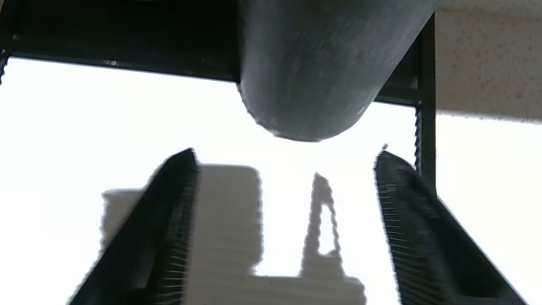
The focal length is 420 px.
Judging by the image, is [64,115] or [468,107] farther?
[468,107]

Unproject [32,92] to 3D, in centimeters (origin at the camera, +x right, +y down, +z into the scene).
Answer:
(-11.2, -2.8, 19.5)

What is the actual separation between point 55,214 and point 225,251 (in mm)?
76

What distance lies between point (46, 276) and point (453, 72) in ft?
0.906

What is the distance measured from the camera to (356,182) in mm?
196

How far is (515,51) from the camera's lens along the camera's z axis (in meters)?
0.312

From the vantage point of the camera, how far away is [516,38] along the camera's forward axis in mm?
315

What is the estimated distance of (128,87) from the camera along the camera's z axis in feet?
0.661

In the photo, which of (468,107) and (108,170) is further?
(468,107)

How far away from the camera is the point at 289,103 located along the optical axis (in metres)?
0.175

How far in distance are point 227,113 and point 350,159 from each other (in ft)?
0.201

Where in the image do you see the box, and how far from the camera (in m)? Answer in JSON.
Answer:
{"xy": [50, 204], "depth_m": 0.179}

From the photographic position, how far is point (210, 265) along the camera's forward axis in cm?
17.6

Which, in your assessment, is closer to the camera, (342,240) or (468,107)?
(342,240)

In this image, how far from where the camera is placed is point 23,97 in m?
0.194

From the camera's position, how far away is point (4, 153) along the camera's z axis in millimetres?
184

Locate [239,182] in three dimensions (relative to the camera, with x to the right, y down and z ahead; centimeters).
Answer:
(-1.5, 1.4, 19.1)

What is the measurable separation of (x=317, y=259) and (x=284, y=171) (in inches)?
1.67
